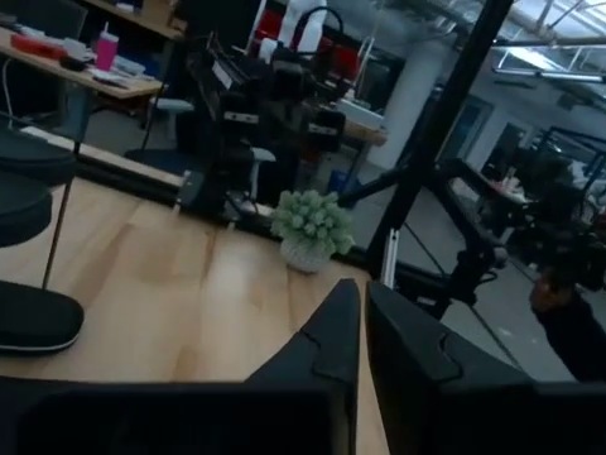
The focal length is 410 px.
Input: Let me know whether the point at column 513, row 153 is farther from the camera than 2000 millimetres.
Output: yes
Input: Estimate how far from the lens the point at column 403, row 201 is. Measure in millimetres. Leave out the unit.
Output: 835
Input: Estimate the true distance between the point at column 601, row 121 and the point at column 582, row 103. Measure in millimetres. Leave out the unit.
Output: 315
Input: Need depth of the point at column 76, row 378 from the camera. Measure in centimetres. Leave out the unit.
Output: 38.3
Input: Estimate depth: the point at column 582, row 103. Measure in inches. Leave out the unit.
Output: 181.8
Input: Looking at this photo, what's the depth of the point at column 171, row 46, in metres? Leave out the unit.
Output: 4.596
